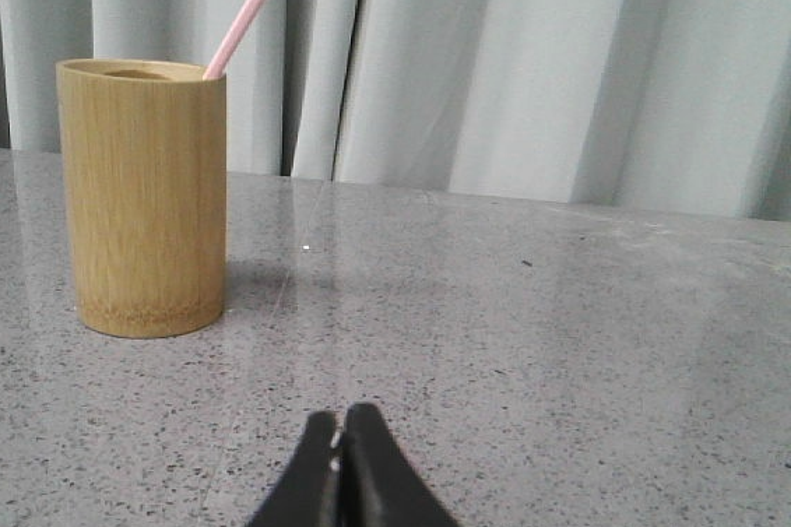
the holder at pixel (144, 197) lateral offset from jaws: Left: 9 centimetres
the holder forward offset from the fingertips along the gripper's pointing direction: 21 centimetres
pre-approach end effector alignment for the chopstick: Left: 5 centimetres, then up: 7 centimetres
axial distance tip to the chopstick: 25 centimetres
